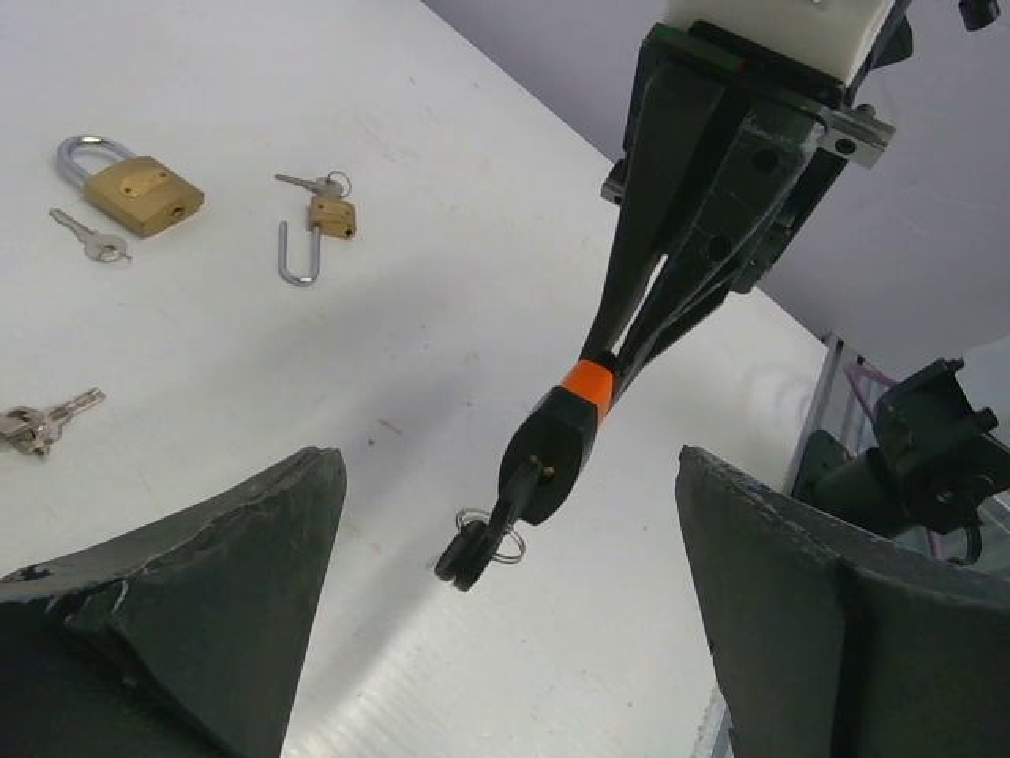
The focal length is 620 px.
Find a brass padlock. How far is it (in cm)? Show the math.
Position in the image: (142, 193)
Opposite edges: (63, 142), (180, 220)
Span in the image = sqrt((180 - 63)**2 + (220 - 142)**2) = 141 px
Physical span ~ 7.7 cm
Depth = focal length * physical span / span in the image = 620 * 7.7 / 141 = 33.9 cm
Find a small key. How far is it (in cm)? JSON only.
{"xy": [103, 248], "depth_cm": 32.9}
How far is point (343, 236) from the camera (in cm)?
42.1
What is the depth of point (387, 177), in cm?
48.9
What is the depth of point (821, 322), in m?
0.721
